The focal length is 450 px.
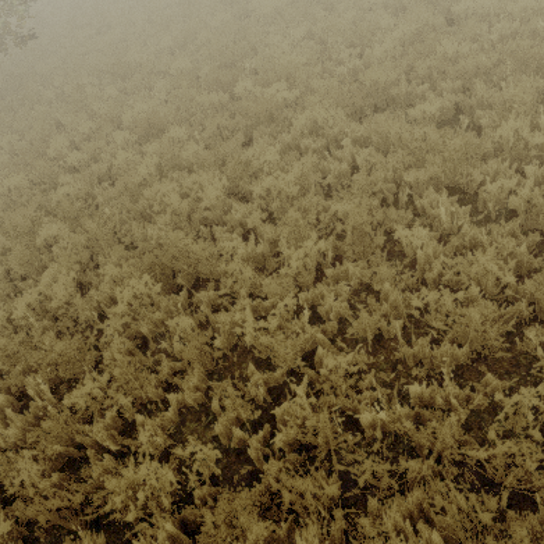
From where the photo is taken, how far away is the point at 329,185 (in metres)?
6.87

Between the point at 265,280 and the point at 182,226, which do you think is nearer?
the point at 265,280

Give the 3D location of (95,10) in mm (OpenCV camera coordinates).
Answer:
(-7206, -10564, 17556)

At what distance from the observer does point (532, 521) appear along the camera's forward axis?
3.27 m

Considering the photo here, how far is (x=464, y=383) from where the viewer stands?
4.33 m

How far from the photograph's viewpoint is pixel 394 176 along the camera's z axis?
6.50 meters

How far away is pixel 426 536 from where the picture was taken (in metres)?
3.32

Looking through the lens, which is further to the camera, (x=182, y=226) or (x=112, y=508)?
(x=182, y=226)

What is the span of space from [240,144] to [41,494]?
616 cm

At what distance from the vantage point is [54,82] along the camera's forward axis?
12449 millimetres

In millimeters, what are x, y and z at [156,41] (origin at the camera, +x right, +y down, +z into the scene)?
(-3538, -6956, 13257)

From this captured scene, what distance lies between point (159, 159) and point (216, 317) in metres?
3.83

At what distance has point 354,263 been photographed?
5.40m

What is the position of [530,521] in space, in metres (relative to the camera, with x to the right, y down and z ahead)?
(1.79, 1.74, 3.27)

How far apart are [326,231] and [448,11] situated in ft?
21.2

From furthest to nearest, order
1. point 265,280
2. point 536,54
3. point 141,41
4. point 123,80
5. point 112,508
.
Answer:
point 141,41 → point 123,80 → point 536,54 → point 265,280 → point 112,508

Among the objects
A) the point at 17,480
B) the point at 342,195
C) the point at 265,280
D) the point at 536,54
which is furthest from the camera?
the point at 536,54

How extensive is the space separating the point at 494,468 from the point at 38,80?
1544 cm

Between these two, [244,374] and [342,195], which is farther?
[342,195]

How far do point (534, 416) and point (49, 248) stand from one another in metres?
6.92

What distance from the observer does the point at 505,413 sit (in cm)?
407

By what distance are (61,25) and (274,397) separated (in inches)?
802

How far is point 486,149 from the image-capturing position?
19.0 ft
